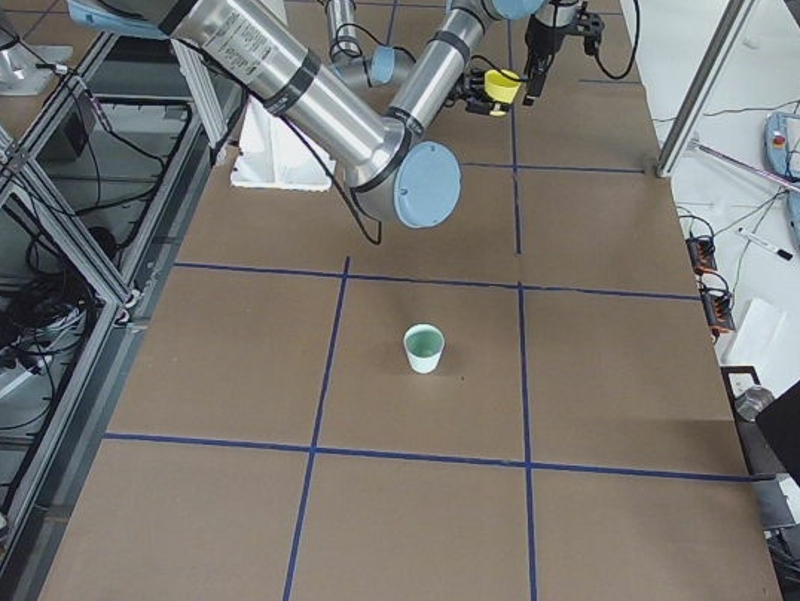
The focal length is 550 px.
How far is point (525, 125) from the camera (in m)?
1.562
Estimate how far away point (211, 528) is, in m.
0.941
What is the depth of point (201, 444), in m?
1.029
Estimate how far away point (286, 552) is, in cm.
92.2
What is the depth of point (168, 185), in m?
2.443
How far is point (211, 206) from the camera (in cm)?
137.6
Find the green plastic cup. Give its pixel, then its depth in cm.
(424, 342), 112.6 cm
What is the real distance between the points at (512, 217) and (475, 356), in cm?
40.3
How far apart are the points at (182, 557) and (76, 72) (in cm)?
159.7
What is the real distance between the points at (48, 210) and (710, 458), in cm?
188.6
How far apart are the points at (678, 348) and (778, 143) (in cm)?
90.4
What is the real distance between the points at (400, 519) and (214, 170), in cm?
100.7
